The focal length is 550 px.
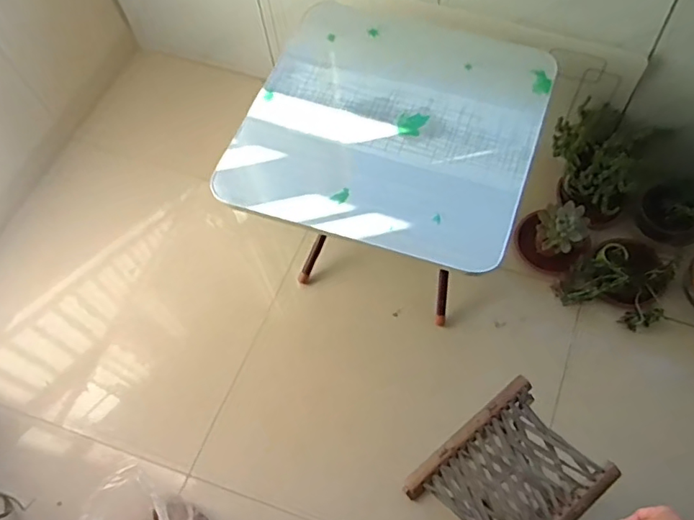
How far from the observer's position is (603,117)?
1.533 m

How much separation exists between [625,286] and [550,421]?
0.419 metres

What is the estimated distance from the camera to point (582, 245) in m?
1.516

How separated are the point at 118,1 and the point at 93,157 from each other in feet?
1.673

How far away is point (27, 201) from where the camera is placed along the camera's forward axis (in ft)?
6.035

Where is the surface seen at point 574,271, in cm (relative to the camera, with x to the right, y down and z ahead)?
(63.8, 3.3, 149.9)

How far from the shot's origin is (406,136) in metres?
1.218

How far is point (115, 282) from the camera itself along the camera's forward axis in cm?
237.2

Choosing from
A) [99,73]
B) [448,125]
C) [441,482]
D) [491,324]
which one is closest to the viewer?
[441,482]

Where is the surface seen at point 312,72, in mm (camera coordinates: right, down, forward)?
(-69, -413, 1315)

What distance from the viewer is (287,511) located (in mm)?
1290

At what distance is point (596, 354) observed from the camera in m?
1.477

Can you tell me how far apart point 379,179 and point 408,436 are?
0.667 m

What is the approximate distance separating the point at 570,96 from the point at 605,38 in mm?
199

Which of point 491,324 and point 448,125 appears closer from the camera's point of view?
point 448,125

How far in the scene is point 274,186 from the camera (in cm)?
119.9

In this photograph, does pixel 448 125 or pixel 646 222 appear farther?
pixel 646 222

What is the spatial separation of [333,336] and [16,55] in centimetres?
116.0

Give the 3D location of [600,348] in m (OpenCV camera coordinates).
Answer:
(0.714, 0.249, 1.481)

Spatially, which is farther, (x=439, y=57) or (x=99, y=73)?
(x=99, y=73)

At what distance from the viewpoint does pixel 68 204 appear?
2.010 metres

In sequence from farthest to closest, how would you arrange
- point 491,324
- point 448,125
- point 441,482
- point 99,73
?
1. point 99,73
2. point 491,324
3. point 448,125
4. point 441,482

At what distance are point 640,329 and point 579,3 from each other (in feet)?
2.758
